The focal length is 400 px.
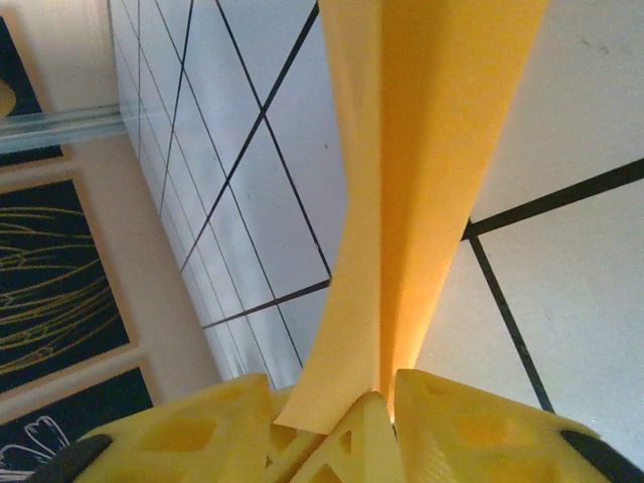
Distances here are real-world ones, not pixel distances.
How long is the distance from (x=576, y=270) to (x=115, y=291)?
720mm

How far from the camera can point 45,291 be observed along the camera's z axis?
64.3 cm

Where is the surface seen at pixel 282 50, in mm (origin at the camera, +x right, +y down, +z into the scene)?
(-18, -90, 182)

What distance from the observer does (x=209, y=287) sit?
0.497m

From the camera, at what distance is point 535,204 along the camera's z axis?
102 millimetres

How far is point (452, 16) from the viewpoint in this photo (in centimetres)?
9.6

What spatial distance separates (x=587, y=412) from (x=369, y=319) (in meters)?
0.065

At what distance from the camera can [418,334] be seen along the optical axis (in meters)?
0.129

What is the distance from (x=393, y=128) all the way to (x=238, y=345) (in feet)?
1.304

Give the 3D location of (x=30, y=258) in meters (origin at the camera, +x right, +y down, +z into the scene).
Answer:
(-0.477, 0.020, 0.645)

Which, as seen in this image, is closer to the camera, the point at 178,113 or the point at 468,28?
the point at 468,28

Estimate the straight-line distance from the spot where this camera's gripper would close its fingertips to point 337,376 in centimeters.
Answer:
1.1

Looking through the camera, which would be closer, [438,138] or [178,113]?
[438,138]

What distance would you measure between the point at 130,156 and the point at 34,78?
0.187 m

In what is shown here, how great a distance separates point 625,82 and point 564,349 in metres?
0.068

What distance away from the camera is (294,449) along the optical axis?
100mm

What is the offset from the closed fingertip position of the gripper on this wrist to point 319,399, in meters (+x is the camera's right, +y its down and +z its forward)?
(-0.003, 0.005, 0.009)

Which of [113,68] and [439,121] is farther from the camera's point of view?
[113,68]

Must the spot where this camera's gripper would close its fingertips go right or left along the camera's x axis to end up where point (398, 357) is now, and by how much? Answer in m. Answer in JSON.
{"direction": "right", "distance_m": 0.022}

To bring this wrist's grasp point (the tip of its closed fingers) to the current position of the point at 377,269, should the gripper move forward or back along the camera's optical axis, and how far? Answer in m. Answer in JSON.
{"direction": "forward", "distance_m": 0.025}

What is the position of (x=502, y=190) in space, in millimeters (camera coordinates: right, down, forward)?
(50, -15, 109)

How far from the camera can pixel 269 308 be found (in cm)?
32.0

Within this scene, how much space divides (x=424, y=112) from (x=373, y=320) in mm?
59

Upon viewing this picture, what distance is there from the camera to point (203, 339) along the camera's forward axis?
27.55 inches

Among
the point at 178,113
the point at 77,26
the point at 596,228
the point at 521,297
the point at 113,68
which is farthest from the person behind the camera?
the point at 113,68

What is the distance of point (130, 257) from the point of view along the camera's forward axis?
27.53 inches

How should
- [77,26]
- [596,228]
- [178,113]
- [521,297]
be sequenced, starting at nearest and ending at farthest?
[596,228]
[521,297]
[178,113]
[77,26]
